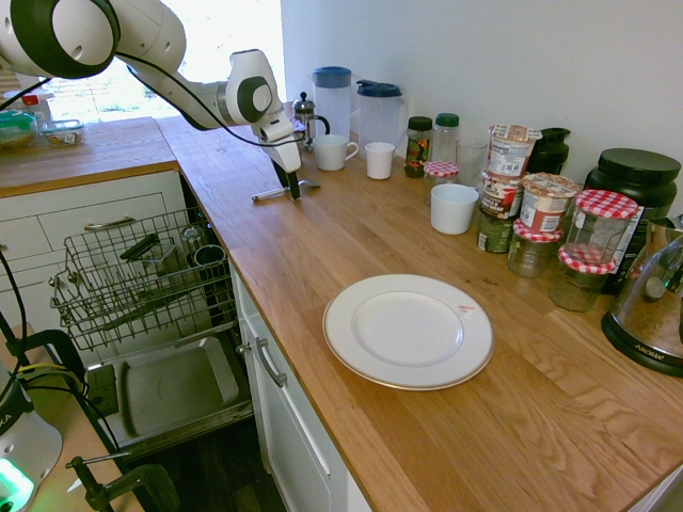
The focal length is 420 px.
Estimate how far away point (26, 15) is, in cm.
43.2
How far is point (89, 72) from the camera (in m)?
0.485
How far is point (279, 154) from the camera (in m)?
0.921
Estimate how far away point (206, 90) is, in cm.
83.7
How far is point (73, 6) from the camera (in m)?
0.445
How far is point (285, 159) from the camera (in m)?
0.929
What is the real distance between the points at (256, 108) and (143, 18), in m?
0.283
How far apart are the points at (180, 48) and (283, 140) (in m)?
0.309
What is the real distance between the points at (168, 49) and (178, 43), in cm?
2.2
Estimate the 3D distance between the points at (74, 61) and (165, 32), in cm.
18.7
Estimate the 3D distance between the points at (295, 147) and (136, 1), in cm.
42.0
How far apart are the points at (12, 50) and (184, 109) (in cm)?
38.2
